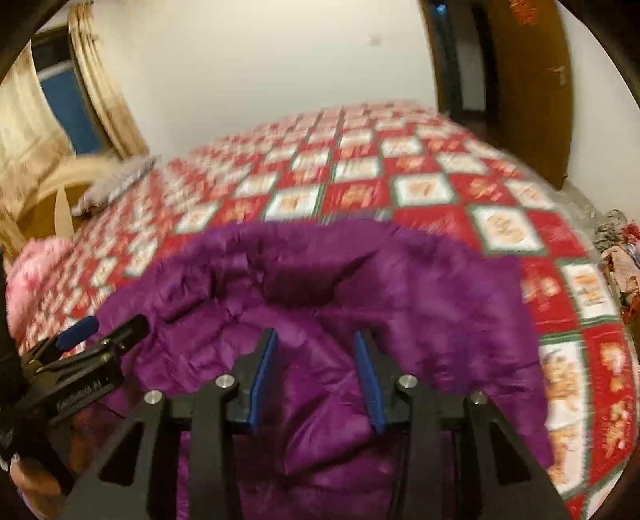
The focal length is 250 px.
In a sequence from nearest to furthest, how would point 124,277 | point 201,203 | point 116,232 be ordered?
1. point 124,277
2. point 201,203
3. point 116,232

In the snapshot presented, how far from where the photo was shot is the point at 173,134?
1.51 metres

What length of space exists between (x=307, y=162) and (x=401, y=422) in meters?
0.50

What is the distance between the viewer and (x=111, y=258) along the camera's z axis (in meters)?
0.47

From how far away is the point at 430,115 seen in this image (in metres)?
0.59

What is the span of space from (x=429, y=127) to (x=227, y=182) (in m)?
0.53

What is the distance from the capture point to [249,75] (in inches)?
49.88

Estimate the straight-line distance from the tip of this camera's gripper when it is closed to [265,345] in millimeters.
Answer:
37

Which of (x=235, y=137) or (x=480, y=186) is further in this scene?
(x=235, y=137)

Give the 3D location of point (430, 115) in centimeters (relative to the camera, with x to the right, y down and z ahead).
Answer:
(37.6, -50.4, 59.7)

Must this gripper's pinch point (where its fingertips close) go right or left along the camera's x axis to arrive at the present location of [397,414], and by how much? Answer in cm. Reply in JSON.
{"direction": "right", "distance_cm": 2.5}

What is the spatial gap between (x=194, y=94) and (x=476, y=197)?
6.387 ft

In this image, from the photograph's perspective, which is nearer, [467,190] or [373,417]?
[373,417]

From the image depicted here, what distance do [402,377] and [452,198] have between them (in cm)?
30.0

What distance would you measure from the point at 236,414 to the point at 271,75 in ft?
6.19

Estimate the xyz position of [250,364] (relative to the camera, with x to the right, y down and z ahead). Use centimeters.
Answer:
(-2.3, 3.4, 8.5)

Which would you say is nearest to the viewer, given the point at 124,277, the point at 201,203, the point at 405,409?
the point at 405,409

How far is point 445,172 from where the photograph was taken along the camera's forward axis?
0.34m

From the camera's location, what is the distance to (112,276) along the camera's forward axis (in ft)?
1.32

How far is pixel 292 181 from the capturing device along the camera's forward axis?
1.401 ft

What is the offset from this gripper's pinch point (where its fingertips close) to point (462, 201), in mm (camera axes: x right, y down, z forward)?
(200, -133, 146)

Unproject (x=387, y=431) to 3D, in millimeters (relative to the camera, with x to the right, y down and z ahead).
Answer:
(23, 49, 62)

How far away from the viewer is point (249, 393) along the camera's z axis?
7.1 centimetres

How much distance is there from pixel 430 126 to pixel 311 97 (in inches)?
50.72

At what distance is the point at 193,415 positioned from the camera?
2.23 inches

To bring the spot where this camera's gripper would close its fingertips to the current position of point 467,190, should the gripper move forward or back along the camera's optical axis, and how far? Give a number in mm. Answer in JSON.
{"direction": "forward", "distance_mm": 160}

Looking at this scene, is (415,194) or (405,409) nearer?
(405,409)
